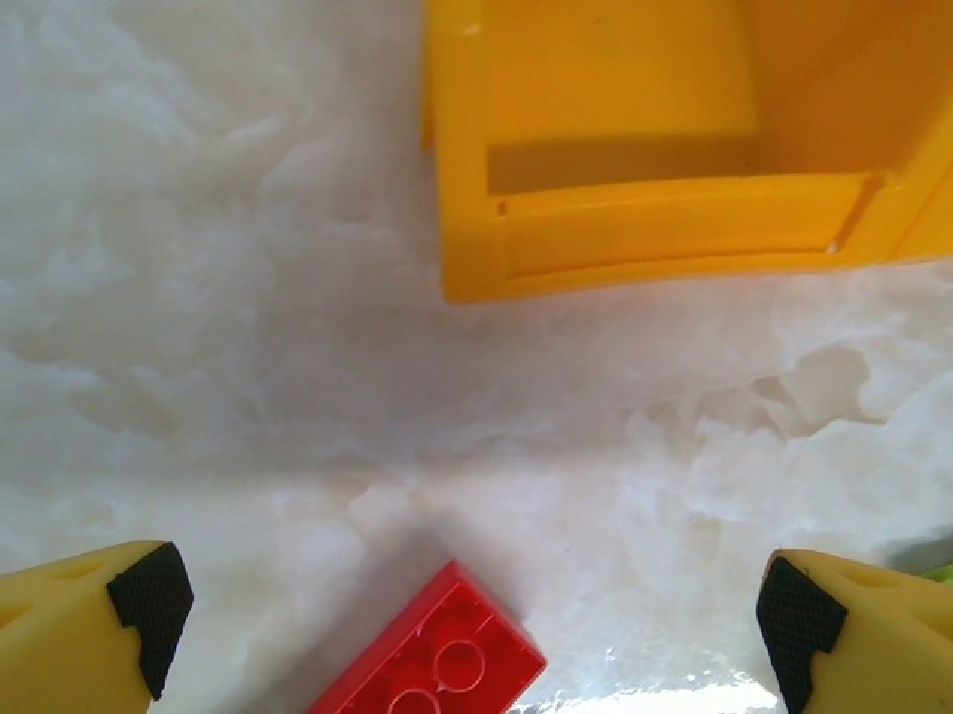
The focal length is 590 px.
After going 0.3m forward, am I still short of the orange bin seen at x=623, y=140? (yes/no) No
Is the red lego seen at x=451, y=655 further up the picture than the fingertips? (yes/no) No
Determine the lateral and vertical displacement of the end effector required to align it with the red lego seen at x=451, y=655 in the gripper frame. 0.005m left; 0.059m down
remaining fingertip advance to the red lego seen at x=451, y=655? 0.030m
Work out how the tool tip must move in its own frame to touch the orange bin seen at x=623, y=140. 0.047m right; 0.054m up; 0.126m forward
